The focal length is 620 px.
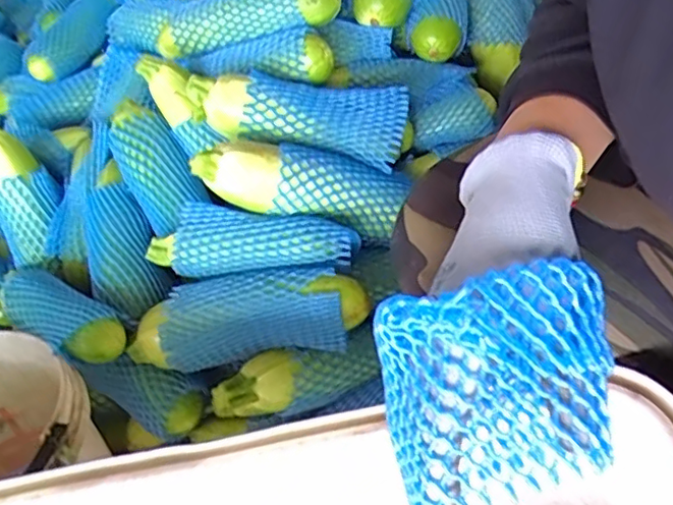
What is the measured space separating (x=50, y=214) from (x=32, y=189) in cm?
3.4

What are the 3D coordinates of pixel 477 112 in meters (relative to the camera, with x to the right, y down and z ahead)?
(0.159, -0.158, 0.700)

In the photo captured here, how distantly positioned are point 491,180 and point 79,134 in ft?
2.10

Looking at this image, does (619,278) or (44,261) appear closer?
(619,278)

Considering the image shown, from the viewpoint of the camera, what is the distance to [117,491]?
0.38 metres

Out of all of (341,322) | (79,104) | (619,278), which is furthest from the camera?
(79,104)

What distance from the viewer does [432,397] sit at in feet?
0.93

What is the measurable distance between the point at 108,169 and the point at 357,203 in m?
0.30

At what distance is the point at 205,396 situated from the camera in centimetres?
58.9

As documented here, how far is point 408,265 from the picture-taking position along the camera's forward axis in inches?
15.83

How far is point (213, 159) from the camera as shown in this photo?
0.55 m

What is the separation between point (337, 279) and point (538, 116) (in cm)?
23.5

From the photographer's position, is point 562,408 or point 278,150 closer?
point 562,408

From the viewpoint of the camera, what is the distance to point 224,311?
1.783 feet

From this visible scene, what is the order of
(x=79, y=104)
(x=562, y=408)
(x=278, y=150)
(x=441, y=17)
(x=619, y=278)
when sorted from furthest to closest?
(x=79, y=104) > (x=441, y=17) > (x=278, y=150) > (x=619, y=278) > (x=562, y=408)

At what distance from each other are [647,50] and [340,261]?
34.0cm

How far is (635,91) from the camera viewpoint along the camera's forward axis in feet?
0.86

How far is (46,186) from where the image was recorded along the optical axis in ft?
2.36

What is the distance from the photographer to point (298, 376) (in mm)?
538

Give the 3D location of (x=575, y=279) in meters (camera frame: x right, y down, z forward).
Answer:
(0.109, 0.012, 0.282)

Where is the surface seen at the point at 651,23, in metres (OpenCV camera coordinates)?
(0.131, -0.095, 0.256)

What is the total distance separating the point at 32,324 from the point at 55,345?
0.181ft

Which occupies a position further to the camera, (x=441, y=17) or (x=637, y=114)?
(x=441, y=17)
